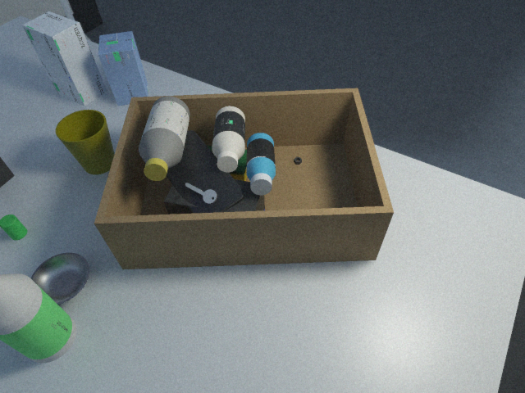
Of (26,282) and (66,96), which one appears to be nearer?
(26,282)

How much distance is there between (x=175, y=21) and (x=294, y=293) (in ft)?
9.00

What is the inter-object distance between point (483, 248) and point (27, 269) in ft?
2.27

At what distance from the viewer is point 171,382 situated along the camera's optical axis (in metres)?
0.49

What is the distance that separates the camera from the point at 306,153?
736mm

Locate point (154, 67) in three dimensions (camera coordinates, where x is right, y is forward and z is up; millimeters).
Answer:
(-254, 935, 304)

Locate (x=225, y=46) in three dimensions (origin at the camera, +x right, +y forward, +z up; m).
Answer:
(-0.245, 2.606, 0.988)

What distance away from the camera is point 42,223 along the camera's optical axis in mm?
656

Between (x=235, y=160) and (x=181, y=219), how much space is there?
12.4 cm

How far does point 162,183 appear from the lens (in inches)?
27.53

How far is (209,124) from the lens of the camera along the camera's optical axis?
70.4 centimetres

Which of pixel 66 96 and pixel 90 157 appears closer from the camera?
pixel 90 157

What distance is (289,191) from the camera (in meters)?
0.68

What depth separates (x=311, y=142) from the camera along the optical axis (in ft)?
2.44

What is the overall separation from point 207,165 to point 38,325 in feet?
0.98

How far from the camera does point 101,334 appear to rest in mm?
535

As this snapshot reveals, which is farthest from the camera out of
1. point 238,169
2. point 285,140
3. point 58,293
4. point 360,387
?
point 285,140
